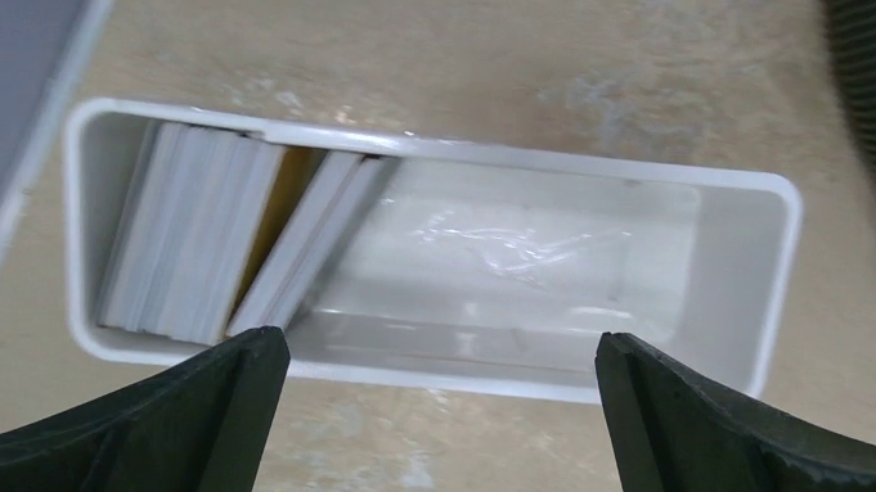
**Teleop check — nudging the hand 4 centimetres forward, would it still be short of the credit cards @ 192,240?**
yes

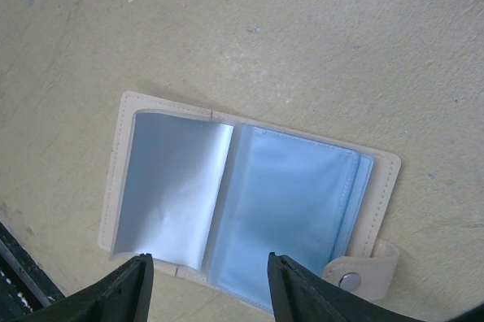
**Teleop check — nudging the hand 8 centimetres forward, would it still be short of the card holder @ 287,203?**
no

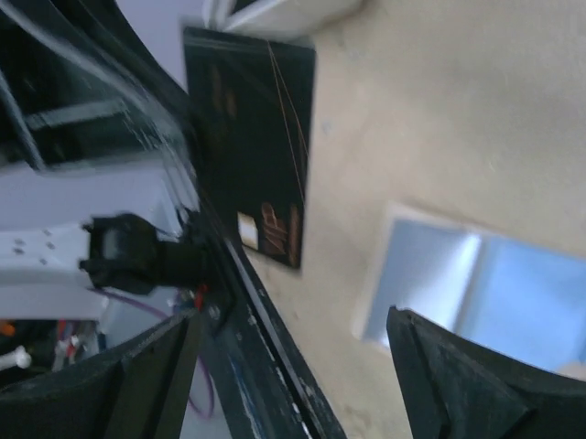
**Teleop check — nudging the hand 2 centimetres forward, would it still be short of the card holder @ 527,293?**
yes

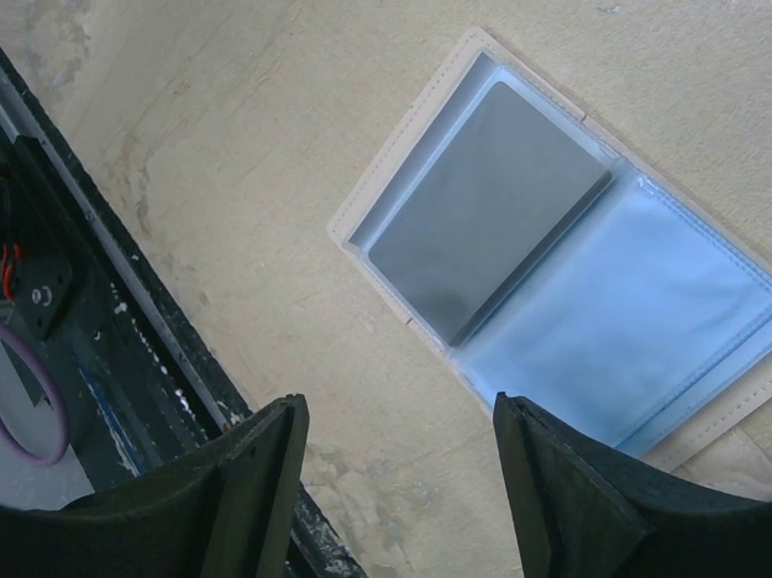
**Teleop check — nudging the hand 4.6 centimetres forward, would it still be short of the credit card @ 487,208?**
yes

